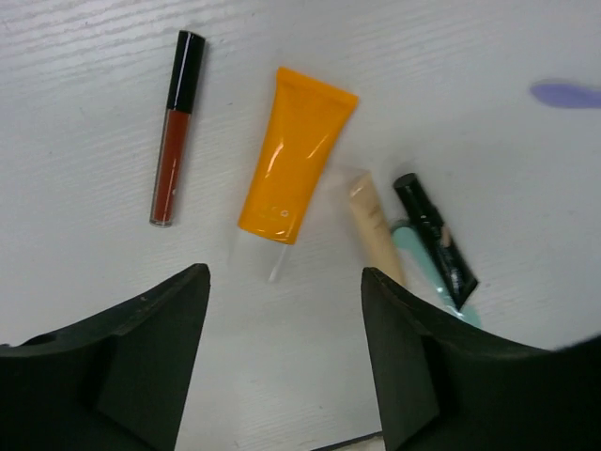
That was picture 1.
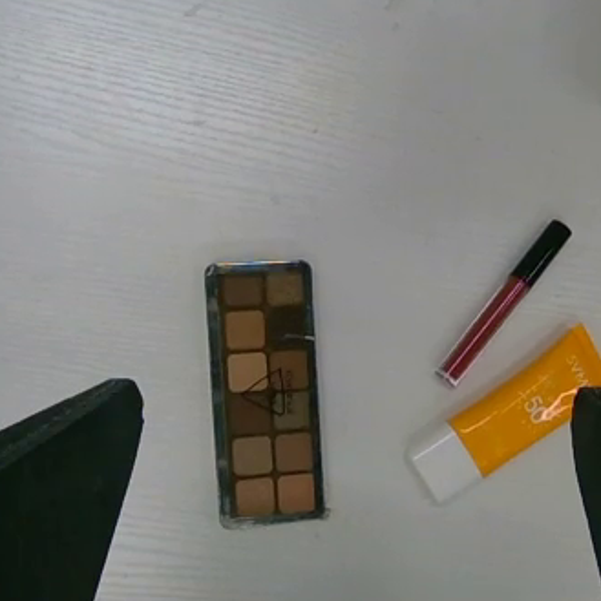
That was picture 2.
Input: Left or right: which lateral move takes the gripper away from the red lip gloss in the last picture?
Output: left
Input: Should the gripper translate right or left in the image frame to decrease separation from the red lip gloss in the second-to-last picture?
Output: left
